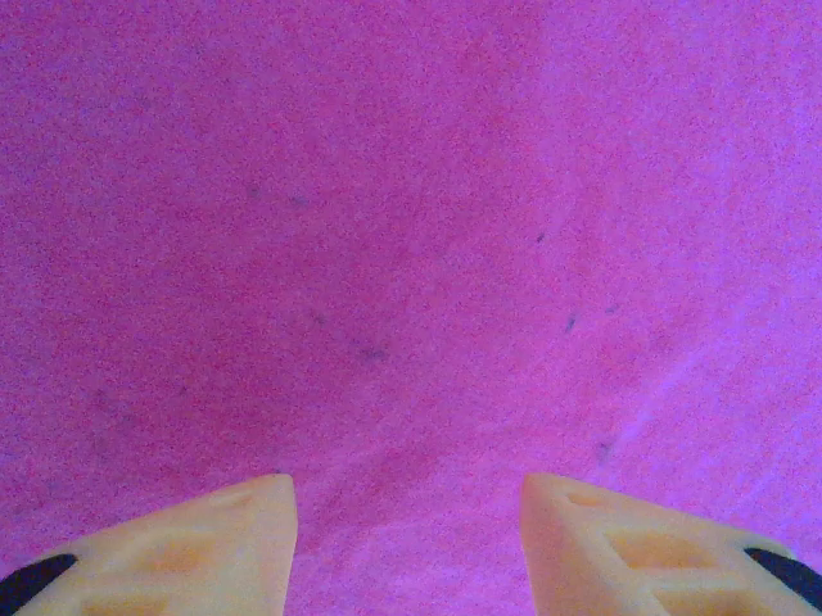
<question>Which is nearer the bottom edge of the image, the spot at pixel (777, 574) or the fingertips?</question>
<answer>The spot at pixel (777, 574).</answer>
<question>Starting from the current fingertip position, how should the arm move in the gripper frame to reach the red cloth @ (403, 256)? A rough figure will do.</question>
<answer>0 cm left / 4 cm up / 3 cm forward.</answer>
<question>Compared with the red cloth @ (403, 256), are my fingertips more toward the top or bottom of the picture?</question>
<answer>Bottom.</answer>
